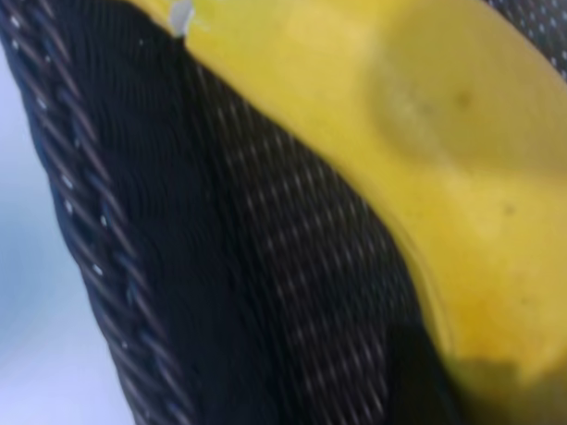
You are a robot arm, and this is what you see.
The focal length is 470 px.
est. distance the surface at 296,237 to the surface at 168,295: 8.4 cm.
the surface at 85,121 or the surface at 296,237 in front: The surface at 85,121.
range to the surface at 143,45: 18.6 cm.
the surface at 375,299 depth: 21.6 cm.
measured depth of the surface at 185,76: 20.7 cm.
the surface at 168,295 range from camera: 13.7 cm.
distance from camera to the surface at 25,226: 19.1 cm.
the surface at 85,121 to the surface at 143,45 dist: 7.2 cm.
